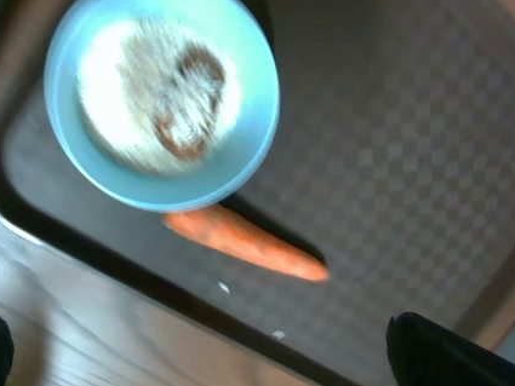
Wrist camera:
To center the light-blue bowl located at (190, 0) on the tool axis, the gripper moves 5 mm left and 74 mm up.
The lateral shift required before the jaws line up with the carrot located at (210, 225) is 7 mm right.
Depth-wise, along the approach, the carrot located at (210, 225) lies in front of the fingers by 143 mm.
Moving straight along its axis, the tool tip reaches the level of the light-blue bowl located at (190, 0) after 170 mm.
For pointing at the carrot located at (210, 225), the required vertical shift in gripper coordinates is down.
